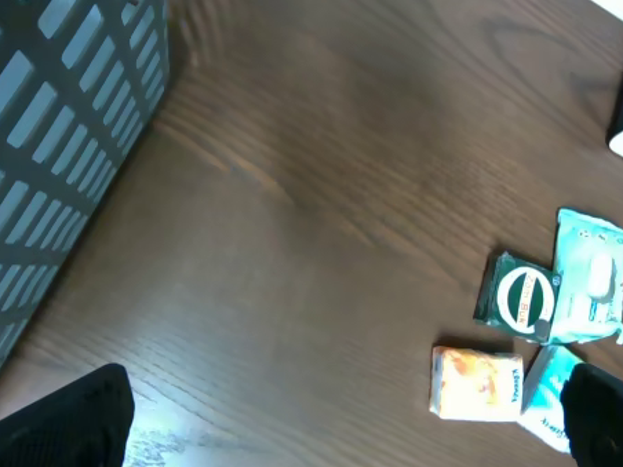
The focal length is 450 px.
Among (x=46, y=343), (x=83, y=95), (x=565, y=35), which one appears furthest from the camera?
(x=565, y=35)

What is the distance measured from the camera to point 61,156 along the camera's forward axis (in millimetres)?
237

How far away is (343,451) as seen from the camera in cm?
35.2

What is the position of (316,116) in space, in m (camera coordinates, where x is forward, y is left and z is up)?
(0.387, -0.005, 0.101)

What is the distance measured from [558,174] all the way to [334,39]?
25.0 cm

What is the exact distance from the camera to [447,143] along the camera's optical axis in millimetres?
404

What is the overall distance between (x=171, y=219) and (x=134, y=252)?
0.04 m

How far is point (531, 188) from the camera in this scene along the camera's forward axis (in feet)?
1.35

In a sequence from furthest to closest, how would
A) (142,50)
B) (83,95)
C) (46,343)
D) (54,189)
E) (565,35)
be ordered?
(565,35) > (46,343) > (142,50) > (54,189) > (83,95)

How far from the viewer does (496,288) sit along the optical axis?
36.7cm

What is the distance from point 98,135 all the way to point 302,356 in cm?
21.3

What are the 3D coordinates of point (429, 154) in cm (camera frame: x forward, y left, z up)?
(39.9, -10.7, 7.1)

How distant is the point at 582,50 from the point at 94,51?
1.507 feet

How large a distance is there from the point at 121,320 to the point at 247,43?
0.25 meters

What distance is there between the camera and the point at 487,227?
398mm

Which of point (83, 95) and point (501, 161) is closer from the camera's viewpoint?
point (83, 95)

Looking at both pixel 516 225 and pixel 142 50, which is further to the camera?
pixel 516 225

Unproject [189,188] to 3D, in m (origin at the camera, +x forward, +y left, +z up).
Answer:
(0.362, 0.096, 0.036)

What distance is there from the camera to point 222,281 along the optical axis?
35.6 centimetres

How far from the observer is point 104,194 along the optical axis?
13.87 inches

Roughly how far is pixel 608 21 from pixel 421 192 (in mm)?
300

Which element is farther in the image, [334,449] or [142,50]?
[334,449]

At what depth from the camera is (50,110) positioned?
0.20m
